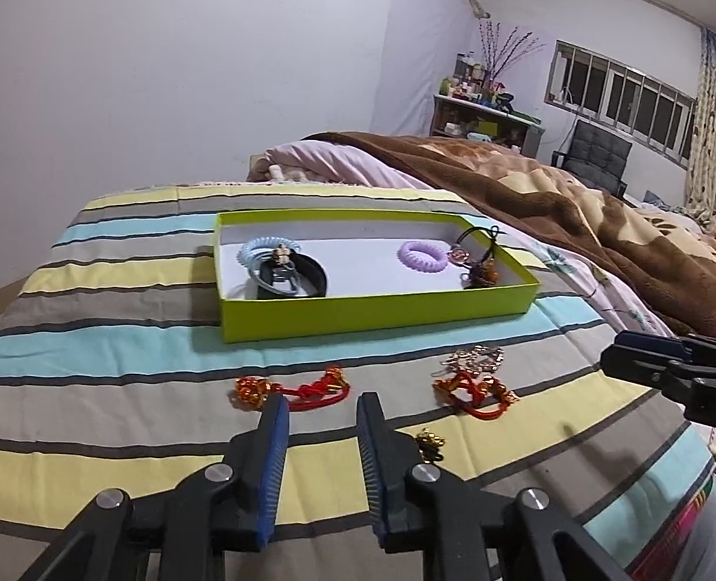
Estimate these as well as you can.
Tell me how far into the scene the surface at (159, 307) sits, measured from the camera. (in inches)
9.6

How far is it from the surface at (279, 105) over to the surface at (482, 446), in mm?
1592

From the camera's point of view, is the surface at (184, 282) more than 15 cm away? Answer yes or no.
yes

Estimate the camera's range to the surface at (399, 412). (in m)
0.209

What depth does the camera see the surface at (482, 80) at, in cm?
236.1

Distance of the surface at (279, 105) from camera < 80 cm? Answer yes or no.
no

